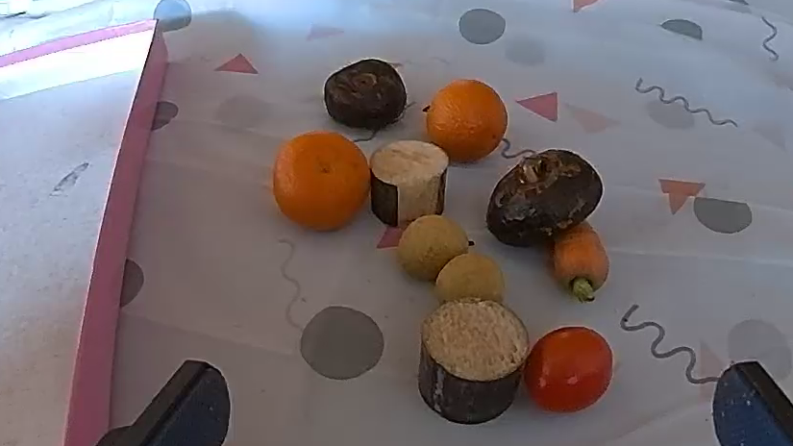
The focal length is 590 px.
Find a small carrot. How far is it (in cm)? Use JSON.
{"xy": [581, 261], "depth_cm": 22.4}
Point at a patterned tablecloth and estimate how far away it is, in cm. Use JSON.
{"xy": [771, 287], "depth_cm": 23.6}
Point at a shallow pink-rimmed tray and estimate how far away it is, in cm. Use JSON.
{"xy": [136, 134], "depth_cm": 24.9}
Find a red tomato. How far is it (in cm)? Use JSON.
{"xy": [568, 368], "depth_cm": 17.9}
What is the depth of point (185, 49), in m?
0.34
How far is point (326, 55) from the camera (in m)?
0.35
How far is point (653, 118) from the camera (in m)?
0.33
